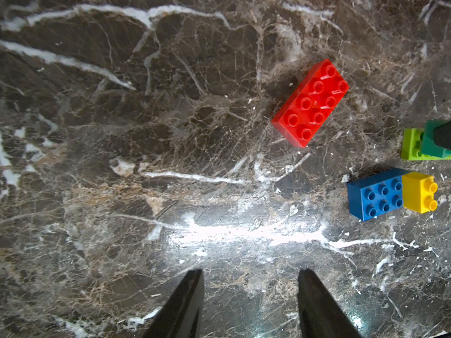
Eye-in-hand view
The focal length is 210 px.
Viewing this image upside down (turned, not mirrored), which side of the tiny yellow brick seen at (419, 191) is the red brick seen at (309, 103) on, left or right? Right
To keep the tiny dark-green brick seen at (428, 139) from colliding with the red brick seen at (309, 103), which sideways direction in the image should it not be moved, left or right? Left
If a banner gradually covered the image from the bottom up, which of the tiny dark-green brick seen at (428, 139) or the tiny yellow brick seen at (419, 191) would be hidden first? The tiny yellow brick
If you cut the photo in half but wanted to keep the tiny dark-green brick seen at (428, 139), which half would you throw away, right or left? Left
